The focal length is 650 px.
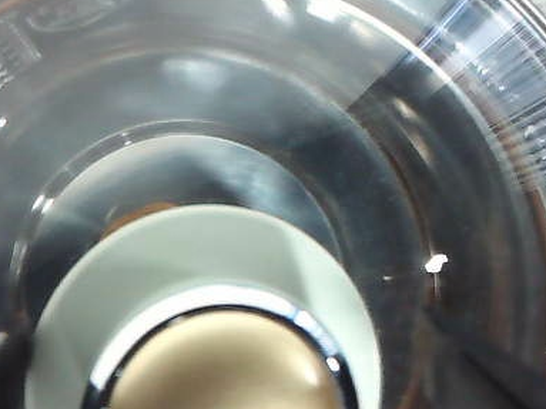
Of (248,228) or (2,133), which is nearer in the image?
(248,228)

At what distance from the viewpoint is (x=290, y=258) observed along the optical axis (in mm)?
118

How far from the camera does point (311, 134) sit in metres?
0.256

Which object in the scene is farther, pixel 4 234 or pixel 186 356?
pixel 4 234

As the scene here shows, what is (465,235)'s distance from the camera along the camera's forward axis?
22.5cm

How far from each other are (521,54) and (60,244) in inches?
7.00

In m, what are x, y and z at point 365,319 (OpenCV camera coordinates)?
(0.019, 0.024, 0.135)

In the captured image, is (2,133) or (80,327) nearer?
(80,327)

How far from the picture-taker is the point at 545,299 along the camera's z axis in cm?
19.4

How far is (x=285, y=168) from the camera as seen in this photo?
265mm

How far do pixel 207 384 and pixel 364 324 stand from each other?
4.3 centimetres

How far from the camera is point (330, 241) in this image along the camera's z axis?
0.269 metres

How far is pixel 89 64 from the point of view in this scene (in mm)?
215

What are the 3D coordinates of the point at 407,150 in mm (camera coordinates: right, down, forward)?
(48, -20, 236)

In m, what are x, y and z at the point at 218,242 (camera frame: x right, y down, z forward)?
(-0.010, 0.007, 0.116)

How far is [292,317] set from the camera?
0.108 m

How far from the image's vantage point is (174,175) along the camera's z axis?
261 millimetres

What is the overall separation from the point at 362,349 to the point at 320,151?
0.136 metres

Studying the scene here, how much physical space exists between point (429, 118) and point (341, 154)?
0.180ft

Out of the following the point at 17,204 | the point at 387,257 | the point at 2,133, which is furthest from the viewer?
the point at 387,257

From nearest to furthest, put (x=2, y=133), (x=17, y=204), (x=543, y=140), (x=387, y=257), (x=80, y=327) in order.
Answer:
(x=80, y=327) < (x=543, y=140) < (x=2, y=133) < (x=17, y=204) < (x=387, y=257)

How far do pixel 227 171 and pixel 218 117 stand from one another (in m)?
0.023

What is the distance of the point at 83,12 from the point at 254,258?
0.346ft
